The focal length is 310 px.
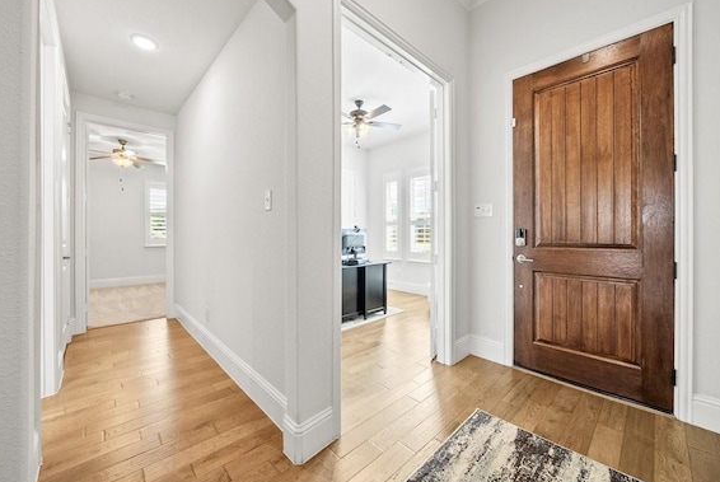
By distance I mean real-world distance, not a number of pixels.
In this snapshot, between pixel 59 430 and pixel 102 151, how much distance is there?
20.2 ft

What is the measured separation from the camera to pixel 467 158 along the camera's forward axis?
268cm

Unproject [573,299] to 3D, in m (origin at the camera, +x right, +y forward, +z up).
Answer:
(1.49, 2.22, -0.41)

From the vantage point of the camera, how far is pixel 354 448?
61.7 inches

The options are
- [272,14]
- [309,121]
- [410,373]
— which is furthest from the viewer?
[410,373]

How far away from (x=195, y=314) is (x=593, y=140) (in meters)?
3.81

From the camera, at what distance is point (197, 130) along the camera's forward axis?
10.4 ft

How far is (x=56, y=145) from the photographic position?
2204 millimetres

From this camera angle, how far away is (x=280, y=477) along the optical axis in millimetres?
1373

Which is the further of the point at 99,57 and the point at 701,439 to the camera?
the point at 99,57

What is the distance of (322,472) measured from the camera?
1.40 metres

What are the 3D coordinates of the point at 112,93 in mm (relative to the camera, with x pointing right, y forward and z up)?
(-2780, 3340, 1658)

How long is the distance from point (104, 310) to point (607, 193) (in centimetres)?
594

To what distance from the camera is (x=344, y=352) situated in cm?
283

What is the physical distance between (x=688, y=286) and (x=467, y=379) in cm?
140

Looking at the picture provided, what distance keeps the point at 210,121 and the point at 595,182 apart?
10.4 ft

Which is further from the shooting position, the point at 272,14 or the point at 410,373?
the point at 410,373

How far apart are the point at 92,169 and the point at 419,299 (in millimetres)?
7070

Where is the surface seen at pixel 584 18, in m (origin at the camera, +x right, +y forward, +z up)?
(1.54, 2.13, 1.54)

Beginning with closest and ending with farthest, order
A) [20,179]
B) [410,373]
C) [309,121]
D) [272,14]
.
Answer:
1. [20,179]
2. [309,121]
3. [272,14]
4. [410,373]

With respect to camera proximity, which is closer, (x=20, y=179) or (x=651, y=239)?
(x=20, y=179)

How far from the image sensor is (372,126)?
4.71m

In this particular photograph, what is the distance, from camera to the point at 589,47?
2096mm
